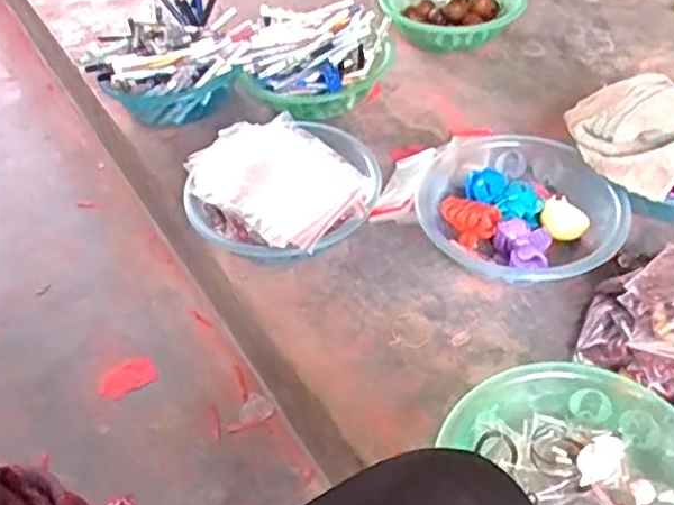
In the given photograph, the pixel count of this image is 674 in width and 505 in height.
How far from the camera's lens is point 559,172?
0.886 m

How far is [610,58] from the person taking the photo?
3.695 feet

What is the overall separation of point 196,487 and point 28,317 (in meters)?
0.389

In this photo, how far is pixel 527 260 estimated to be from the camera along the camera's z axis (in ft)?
2.571

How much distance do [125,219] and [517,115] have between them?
65.7 cm

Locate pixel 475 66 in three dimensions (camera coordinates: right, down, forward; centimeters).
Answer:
(21.7, -29.0, 111.0)

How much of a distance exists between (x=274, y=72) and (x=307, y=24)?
0.272ft

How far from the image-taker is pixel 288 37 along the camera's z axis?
40.57 inches

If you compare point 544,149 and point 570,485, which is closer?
point 570,485

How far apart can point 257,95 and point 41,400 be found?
20.88 inches

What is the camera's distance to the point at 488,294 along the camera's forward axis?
0.811 m

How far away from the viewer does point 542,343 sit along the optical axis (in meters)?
0.767

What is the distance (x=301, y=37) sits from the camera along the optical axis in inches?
39.80

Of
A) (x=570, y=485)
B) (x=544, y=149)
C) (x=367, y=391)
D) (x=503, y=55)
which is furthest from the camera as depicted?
(x=503, y=55)

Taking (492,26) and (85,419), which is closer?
(85,419)

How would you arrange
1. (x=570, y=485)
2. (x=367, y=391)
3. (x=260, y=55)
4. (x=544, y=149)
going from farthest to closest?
(x=260, y=55) > (x=544, y=149) > (x=367, y=391) > (x=570, y=485)

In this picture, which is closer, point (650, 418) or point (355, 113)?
point (650, 418)

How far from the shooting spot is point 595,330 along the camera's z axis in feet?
2.418

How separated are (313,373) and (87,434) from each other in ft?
1.227

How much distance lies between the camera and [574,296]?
0.806m

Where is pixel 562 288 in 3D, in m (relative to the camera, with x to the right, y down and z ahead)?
(0.259, 0.042, 0.810)

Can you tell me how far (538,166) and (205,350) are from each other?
1.728 ft

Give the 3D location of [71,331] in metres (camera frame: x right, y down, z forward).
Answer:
(-0.401, 0.120, 1.059)
